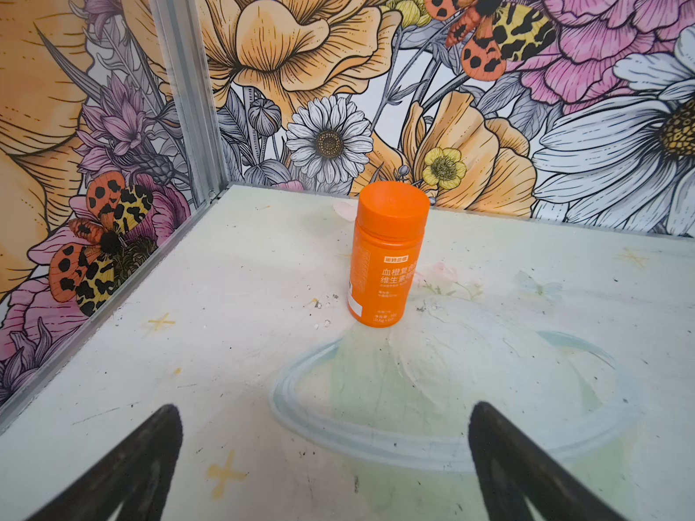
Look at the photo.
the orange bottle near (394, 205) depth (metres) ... 0.21
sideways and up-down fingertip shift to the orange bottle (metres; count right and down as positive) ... 0.05, -0.02
